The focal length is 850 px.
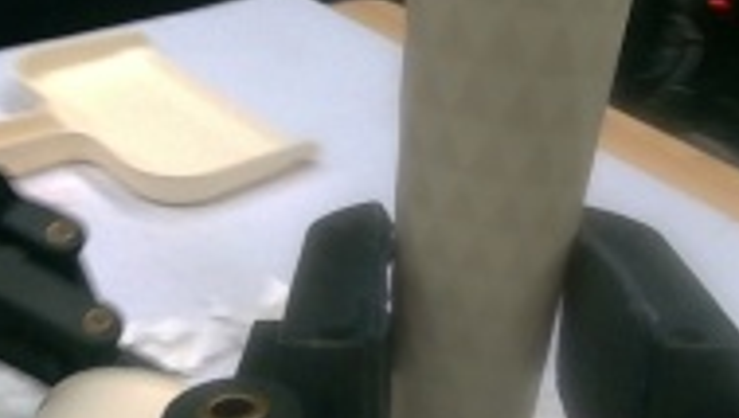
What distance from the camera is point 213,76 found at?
55.7 centimetres

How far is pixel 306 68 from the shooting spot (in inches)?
22.98

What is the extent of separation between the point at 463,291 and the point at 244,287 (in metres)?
0.302

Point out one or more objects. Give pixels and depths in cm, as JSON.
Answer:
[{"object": "handle", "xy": [502, 177], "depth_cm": 8.4}]

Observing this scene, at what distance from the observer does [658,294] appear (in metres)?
0.080

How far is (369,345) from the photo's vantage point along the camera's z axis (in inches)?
3.02

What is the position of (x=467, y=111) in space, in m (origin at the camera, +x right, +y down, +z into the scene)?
(0.009, -0.009, 0.082)

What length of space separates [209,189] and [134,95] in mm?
122

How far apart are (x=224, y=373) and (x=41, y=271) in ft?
0.582

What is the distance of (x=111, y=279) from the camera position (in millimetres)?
380

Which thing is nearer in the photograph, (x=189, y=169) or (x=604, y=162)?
(x=189, y=169)

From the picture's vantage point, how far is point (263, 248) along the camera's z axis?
41.0 centimetres

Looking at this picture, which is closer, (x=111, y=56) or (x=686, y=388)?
(x=686, y=388)

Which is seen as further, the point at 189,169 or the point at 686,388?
the point at 189,169

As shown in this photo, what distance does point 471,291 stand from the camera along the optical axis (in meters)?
0.090

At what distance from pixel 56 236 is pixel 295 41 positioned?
463 millimetres

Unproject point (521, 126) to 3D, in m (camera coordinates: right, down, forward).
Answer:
(0.015, -0.008, 0.081)

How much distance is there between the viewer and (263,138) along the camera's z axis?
0.491 meters
